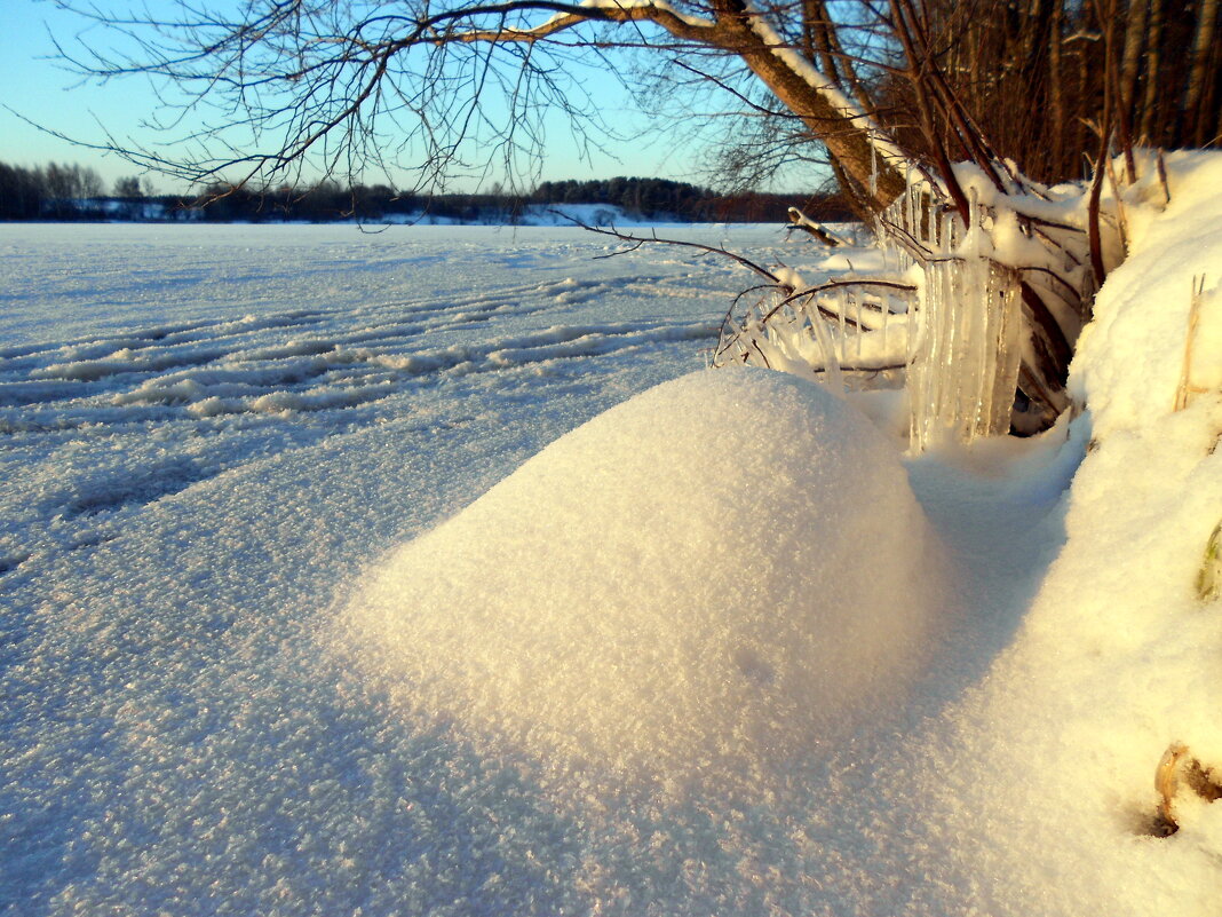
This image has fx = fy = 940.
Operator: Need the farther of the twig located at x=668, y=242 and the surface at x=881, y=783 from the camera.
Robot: the twig located at x=668, y=242
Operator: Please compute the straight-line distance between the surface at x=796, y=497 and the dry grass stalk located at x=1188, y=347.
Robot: 57cm
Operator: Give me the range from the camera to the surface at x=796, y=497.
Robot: 135cm
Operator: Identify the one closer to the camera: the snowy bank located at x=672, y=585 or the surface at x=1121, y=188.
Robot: the snowy bank located at x=672, y=585
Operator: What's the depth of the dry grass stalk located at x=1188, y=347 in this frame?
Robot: 129cm
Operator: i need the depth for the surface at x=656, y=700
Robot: 118cm
